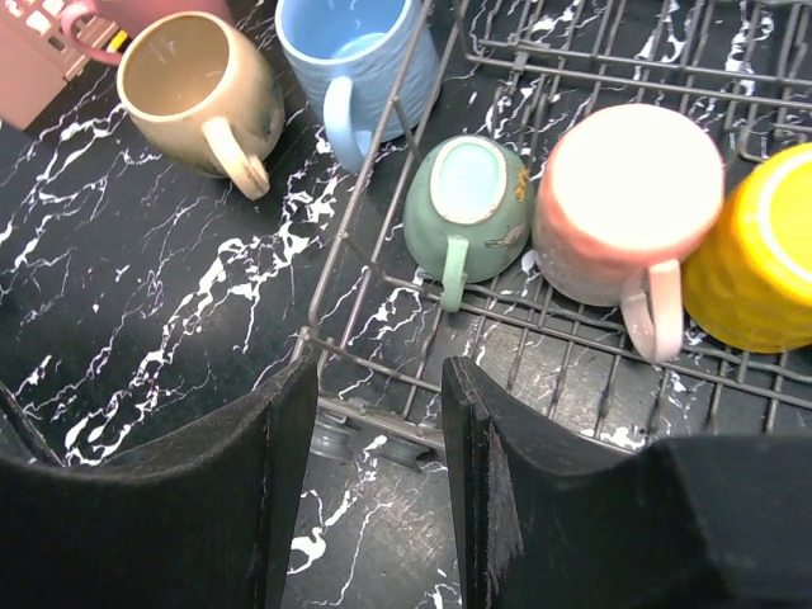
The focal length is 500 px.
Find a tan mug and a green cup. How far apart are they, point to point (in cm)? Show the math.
Tan mug: at (173, 98), depth ≈ 36.2 cm
Green cup: at (470, 199), depth ≈ 27.3 cm
Difference across the image ≈ 22.6 cm
Depth difference = 36.2 − 27.3 = 8.9 cm
Distance = √(difference across the image² + depth difference²) = √(22.6² + 8.9²) = 24.3 cm
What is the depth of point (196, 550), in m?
0.062
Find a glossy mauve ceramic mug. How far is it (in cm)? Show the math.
Pixel: (632, 183)
Edge pixels: (538, 200), (696, 246)
Apparent span = √((696 − 538)² + (246 − 200)²) = 165 px
Physical span ≈ 7.4 cm
Depth = focal length × physical span / apparent span = 500 × 7.4 / 165 = 22.4 cm
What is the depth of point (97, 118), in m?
0.447
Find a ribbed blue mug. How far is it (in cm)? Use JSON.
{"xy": [359, 62], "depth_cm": 30.2}
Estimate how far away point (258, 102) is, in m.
0.336
